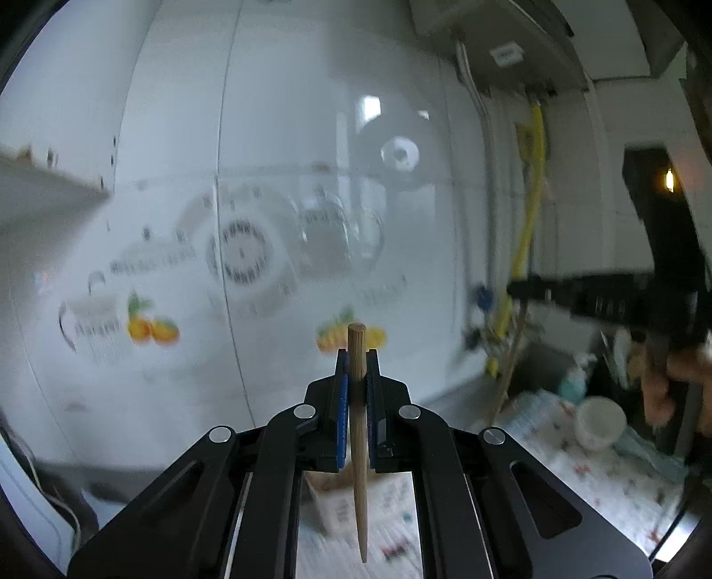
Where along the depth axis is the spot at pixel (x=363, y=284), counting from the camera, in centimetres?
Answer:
about 34.4 centimetres
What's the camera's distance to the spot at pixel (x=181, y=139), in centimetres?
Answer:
about 21.4 centimetres
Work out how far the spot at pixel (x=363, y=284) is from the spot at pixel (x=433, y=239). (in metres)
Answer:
about 0.128 metres
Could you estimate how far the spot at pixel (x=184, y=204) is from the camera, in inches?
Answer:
about 9.1 inches
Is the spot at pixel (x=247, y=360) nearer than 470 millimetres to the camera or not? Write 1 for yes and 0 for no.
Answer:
1
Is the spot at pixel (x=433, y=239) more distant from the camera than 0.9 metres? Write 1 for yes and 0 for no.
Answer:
0
